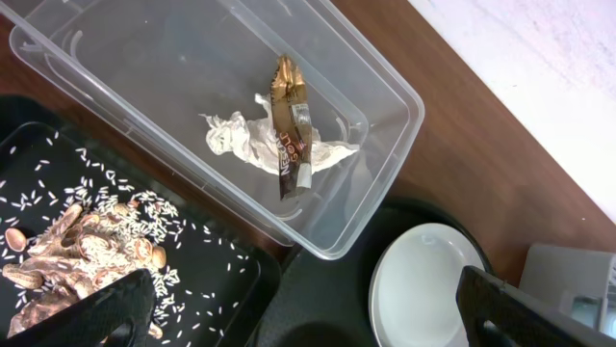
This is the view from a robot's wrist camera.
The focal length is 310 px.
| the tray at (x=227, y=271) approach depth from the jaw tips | 17 centimeters. |
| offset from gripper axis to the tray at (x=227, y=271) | Left 8 centimeters, down 15 centimeters. |
